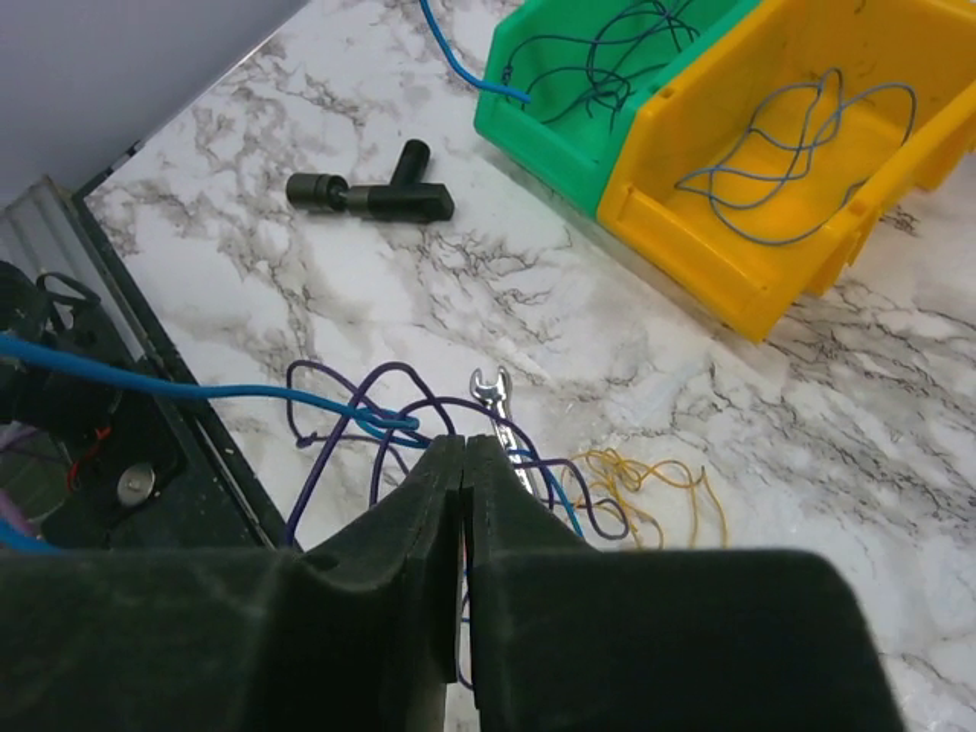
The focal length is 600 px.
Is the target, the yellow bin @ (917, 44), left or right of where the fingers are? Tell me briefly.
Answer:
The side of the gripper that the yellow bin @ (917, 44) is on is the right.
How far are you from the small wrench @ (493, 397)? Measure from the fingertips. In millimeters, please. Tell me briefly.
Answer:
The separation between the fingertips and the small wrench @ (493, 397) measures 209 mm.
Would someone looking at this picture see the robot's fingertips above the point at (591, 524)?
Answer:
Yes.
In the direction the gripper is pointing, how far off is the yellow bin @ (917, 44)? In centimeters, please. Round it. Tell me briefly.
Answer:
The approach depth from the fingertips to the yellow bin @ (917, 44) is about 24 cm.
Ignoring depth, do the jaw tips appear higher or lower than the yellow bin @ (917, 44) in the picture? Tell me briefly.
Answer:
The jaw tips are lower in the picture.
